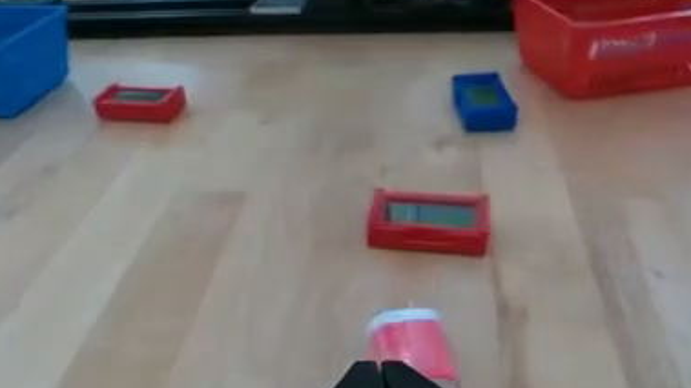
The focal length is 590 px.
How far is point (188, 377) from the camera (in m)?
0.252
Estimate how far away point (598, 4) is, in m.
0.474
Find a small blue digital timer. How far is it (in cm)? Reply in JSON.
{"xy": [487, 110], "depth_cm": 39.2}
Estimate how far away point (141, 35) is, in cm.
60.3
